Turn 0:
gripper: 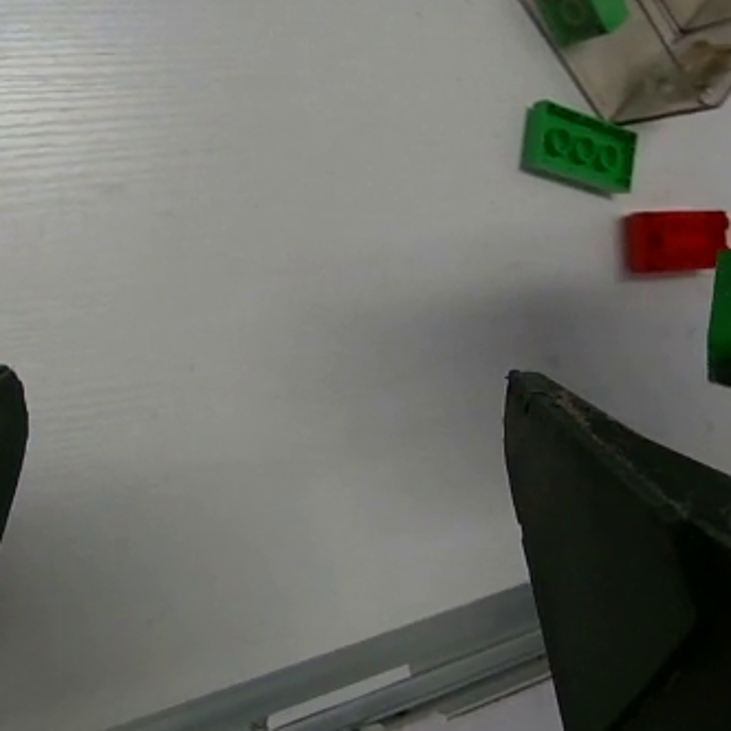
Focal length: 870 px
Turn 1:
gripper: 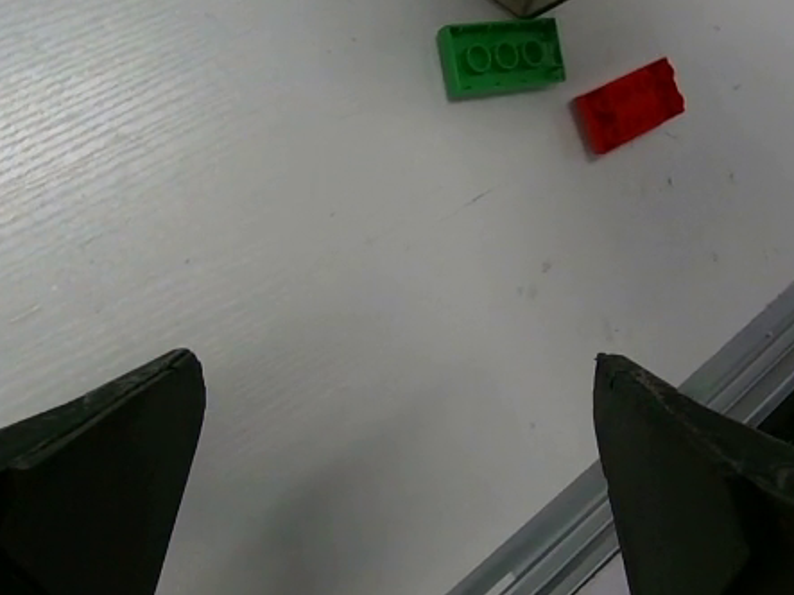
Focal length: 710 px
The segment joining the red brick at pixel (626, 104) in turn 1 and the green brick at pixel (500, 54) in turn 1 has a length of 72mm.
